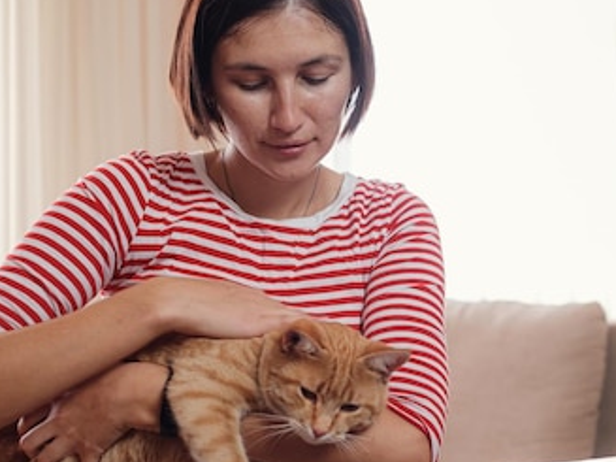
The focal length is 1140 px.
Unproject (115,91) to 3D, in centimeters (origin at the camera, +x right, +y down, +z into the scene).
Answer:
(-48, -35, 292)

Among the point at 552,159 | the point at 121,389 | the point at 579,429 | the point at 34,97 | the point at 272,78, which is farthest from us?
the point at 552,159

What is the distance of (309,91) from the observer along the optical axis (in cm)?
139

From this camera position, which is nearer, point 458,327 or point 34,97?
point 458,327

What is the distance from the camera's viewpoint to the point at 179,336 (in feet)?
3.99

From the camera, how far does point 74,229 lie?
1.35m

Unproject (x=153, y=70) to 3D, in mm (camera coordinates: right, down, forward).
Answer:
(-386, -402, 2943)

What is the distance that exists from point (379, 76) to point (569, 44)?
0.79 m

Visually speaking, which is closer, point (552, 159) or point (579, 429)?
point (579, 429)

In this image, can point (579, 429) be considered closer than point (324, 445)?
No

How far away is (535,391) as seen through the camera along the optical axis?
2.29 m

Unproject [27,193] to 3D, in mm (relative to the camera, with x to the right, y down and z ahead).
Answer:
(-671, -89, 2821)

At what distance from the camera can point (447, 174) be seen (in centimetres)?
339

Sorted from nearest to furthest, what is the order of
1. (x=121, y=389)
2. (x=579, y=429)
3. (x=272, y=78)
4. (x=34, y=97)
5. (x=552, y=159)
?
1. (x=121, y=389)
2. (x=272, y=78)
3. (x=579, y=429)
4. (x=34, y=97)
5. (x=552, y=159)

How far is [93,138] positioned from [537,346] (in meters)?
1.25

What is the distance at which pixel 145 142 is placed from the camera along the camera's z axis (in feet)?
9.60

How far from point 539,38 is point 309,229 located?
2.36m

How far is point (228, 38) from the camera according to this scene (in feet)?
4.57

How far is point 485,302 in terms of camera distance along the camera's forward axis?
250 cm

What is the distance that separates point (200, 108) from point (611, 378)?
1361 millimetres

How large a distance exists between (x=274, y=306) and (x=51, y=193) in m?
1.69

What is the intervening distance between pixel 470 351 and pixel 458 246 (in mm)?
1075

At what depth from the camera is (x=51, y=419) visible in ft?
3.88
